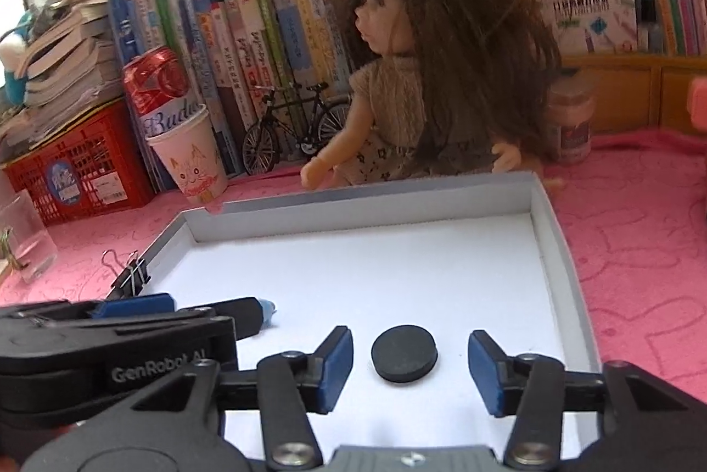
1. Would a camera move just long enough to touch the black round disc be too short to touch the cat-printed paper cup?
yes
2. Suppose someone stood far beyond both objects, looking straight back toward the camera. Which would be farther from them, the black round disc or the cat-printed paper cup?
the black round disc
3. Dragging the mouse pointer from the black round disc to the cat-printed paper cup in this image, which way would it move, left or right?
left
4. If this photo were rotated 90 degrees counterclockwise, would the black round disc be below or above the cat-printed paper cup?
above
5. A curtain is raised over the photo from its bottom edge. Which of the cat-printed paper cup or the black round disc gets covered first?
the black round disc
